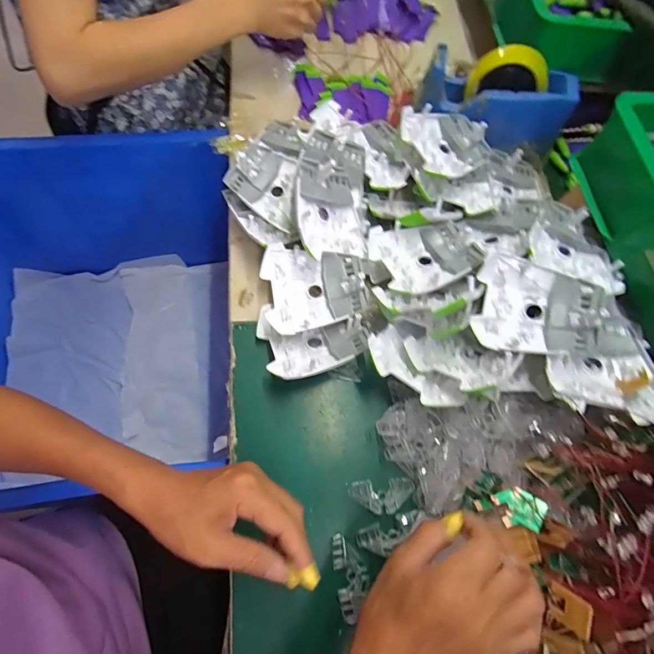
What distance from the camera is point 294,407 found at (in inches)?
15.62

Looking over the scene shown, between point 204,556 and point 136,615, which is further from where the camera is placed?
point 136,615

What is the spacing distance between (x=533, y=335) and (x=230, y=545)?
31.9cm

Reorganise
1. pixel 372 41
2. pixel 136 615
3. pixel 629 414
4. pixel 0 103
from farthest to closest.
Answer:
1. pixel 0 103
2. pixel 372 41
3. pixel 136 615
4. pixel 629 414

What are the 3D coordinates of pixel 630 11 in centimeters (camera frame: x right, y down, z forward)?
(37.7, -39.1, 46.4)

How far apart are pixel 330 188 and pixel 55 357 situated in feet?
2.259

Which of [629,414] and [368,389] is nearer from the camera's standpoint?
[629,414]

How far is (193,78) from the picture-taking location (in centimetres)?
62.5

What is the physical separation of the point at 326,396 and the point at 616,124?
419 millimetres

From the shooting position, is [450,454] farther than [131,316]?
No

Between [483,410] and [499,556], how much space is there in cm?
14.0

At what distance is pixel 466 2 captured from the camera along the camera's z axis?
0.698 m

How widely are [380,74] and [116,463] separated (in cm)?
62.5

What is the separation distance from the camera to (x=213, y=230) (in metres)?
0.763

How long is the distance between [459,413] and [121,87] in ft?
1.751

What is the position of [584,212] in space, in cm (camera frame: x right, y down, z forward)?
(27.9, -12.4, 40.4)

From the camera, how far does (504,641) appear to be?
237mm

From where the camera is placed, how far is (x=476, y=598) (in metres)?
0.232

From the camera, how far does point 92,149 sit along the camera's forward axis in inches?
21.35

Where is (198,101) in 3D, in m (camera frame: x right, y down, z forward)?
(-0.222, -0.388, 0.644)

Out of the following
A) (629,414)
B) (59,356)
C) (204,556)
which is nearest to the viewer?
(204,556)

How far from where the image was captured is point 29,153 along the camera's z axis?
1.757ft

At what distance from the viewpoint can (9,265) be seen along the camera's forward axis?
748 millimetres
